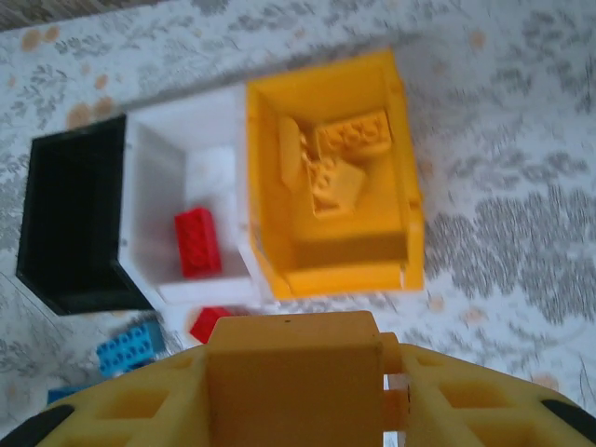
Estimate, in the real 3D scene, the distance from the orange-yellow bin seen at (x=349, y=250) to the black bin seen at (x=70, y=224). Answer in a sentence.

The distance is about 302 millimetres.

i need the depth for the white bin seen at (x=154, y=178)
Tell me briefly.

Roughly 347 millimetres from the viewpoint.

Not the pixel distance, the real one: how far is the floral tabletop seen at (x=503, y=112) from the blue brick seen at (x=131, y=345)? Answer in a sentence.

That's roughly 407 millimetres.

